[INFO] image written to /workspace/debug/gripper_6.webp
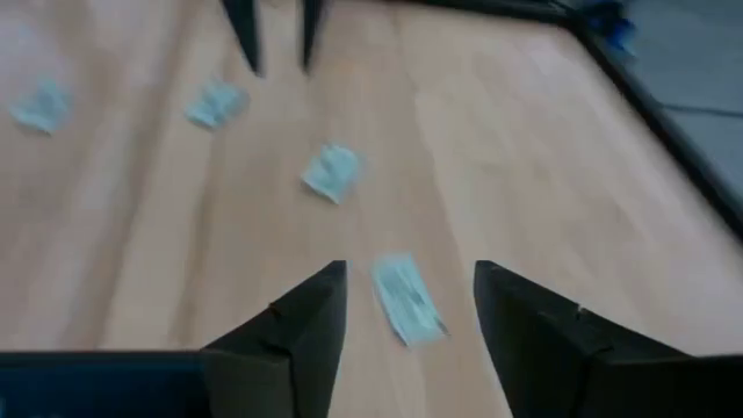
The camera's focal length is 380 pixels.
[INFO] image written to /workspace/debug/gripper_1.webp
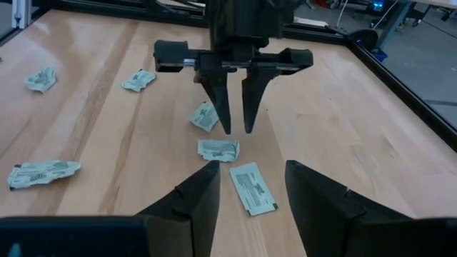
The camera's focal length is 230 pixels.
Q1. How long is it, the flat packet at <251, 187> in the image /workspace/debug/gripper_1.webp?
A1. 60 mm

